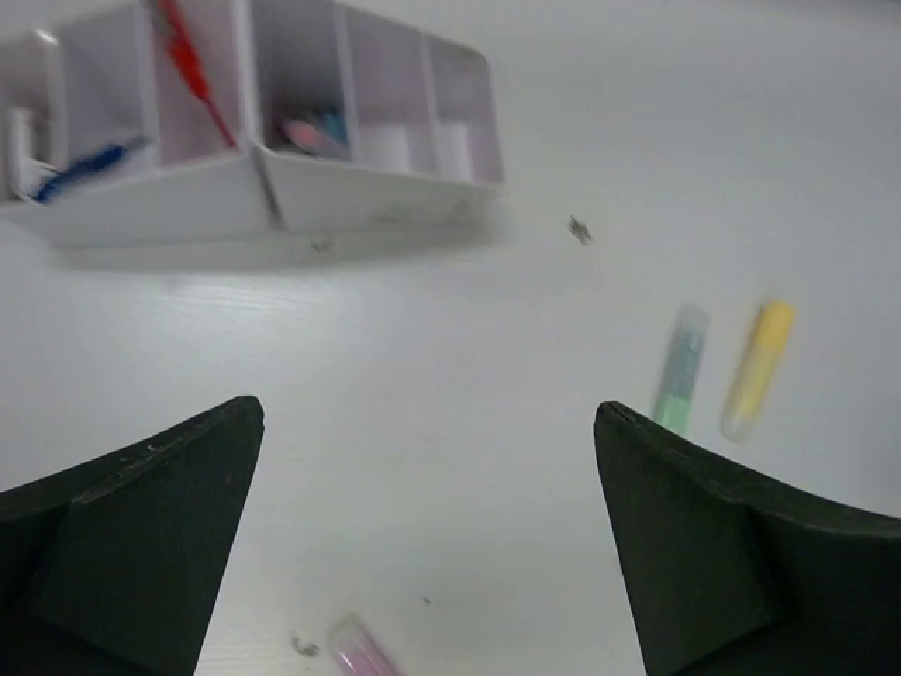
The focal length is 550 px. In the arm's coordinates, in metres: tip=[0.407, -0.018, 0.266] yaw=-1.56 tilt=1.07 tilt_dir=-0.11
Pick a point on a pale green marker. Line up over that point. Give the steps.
Pale green marker: at (690, 334)
Spot straight below the gripper: (361, 429)
Error right in the picture ≈ 0.253 m
Error up in the picture ≈ 0.075 m
Picture right, in the arm's axes = (cos(yaw), sin(yaw)) = (cos(-1.56), sin(-1.56)) = (0.011, -1.000)
Picture up, in the arm's axes = (-sin(yaw), cos(yaw)) = (1.000, 0.011)
Move = error right × picture right + error up × picture up = 0.253 × (0.011, -1.000) + 0.075 × (1.000, 0.011) = (0.078, -0.252) m
Target = tip + move = (0.407, -0.018) + (0.078, -0.252) = (0.485, -0.270) m
Distance to move = √(0.078² + (-0.252)²) = 0.264 m
Lined up already (within 0.02 m)? 0.264 ≥ 0.02, so no
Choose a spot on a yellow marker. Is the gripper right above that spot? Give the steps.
Yellow marker: at (777, 316)
Spot straight below the gripper: (361, 429)
Error right in the picture ≈ 0.327 m
Error up in the picture ≈ 0.091 m
Picture right, in the arm's axes = (cos(yaw), sin(yaw)) = (cos(-1.56), sin(-1.56)) = (0.011, -1.000)
Picture up, in the arm's axes = (-sin(yaw), cos(yaw)) = (1.000, 0.011)
Move = error right × picture right + error up × picture up = 0.327 × (0.011, -1.000) + 0.091 × (1.000, 0.011) = (0.095, -0.326) m
Target = tip + move = (0.407, -0.018) + (0.095, -0.326) = (0.502, -0.344) m
Distance to move = √(0.095² + (-0.326)²) = 0.340 m
Lined up (within 0.02 m)? 0.340 ≥ 0.02, so no
